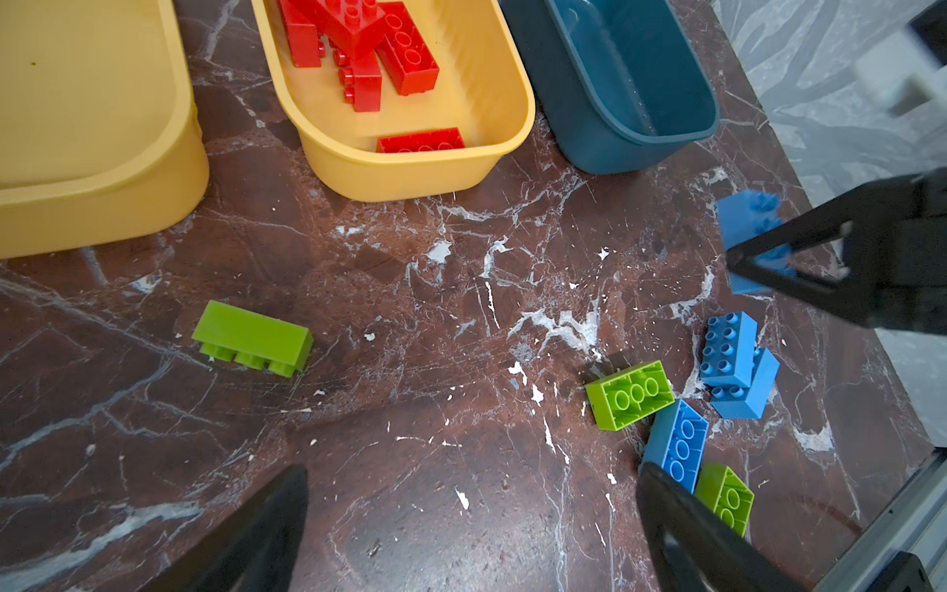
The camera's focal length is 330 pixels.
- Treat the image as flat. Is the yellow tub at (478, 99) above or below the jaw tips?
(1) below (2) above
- 2
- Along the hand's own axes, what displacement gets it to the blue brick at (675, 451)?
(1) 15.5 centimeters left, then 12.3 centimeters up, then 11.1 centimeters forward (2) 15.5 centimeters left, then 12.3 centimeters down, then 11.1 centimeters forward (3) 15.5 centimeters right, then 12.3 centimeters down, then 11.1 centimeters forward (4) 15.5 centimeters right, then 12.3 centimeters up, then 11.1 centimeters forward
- 3
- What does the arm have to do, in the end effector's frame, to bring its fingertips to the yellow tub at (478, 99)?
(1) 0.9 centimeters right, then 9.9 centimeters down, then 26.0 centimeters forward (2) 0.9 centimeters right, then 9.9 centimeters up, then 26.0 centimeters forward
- 2
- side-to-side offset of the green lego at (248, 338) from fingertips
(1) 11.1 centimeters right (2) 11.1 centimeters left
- 2
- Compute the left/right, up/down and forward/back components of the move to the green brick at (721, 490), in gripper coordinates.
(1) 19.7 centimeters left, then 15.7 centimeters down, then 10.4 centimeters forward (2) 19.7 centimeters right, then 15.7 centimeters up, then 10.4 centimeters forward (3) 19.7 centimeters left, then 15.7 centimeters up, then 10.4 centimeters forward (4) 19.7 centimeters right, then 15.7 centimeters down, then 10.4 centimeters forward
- 4
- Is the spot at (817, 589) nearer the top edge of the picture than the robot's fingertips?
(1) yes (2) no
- 2
